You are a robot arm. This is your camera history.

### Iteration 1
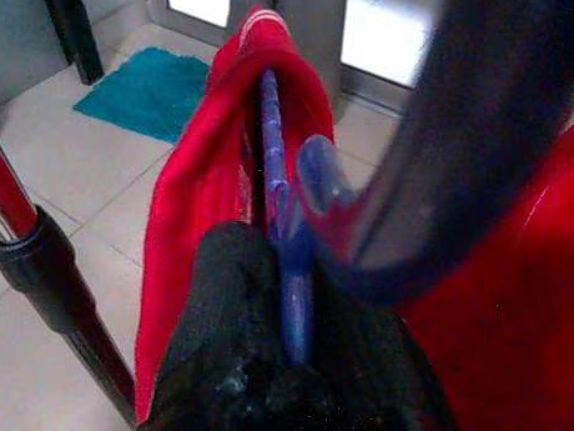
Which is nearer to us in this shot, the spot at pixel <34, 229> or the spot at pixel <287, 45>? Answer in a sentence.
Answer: In the comparison between the spot at pixel <34, 229> and the spot at pixel <287, 45>, the closer to the camera is the spot at pixel <287, 45>.
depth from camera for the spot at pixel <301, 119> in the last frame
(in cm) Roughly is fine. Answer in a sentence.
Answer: The spot at pixel <301, 119> in the last frame appears at a camera distance of 15 centimetres.
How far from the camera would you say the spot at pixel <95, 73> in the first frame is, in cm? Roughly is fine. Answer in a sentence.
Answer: Measured from the camera, the spot at pixel <95, 73> in the first frame is 131 centimetres away.

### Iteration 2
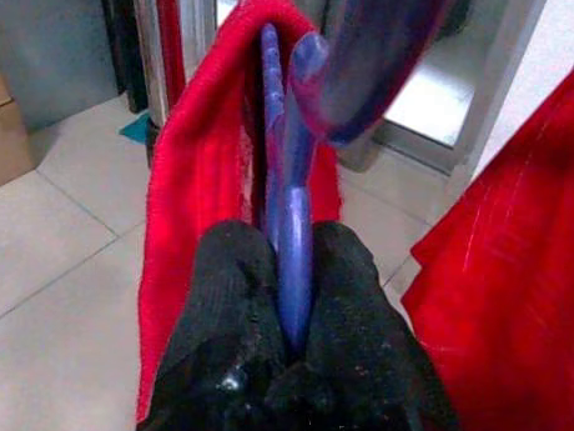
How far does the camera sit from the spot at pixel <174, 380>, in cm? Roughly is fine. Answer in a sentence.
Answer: From the viewpoint of this photo, the spot at pixel <174, 380> is 6 centimetres away.
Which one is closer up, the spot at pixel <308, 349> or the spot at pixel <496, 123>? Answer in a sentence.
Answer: Of the spot at pixel <308, 349> and the spot at pixel <496, 123>, the shallower in depth is the spot at pixel <308, 349>.
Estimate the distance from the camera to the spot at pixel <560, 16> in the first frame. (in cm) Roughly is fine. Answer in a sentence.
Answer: Seen from the camera, the spot at pixel <560, 16> in the first frame lies at a depth of 6 centimetres.
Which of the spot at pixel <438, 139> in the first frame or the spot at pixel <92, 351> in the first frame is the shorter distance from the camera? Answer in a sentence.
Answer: Measured from the camera, the closer of the spot at pixel <438, 139> in the first frame and the spot at pixel <92, 351> in the first frame is the spot at pixel <438, 139> in the first frame.
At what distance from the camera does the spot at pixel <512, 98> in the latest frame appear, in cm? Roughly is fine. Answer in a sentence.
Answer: The spot at pixel <512, 98> in the latest frame is at a depth of 72 centimetres.
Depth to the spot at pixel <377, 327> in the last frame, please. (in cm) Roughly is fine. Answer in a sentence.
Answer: The distance from the camera to the spot at pixel <377, 327> in the last frame is 7 centimetres.
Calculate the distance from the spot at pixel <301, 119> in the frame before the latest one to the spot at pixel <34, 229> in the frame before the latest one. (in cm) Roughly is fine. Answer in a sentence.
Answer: A string stretched from the spot at pixel <301, 119> in the frame before the latest one to the spot at pixel <34, 229> in the frame before the latest one would measure 14 centimetres.
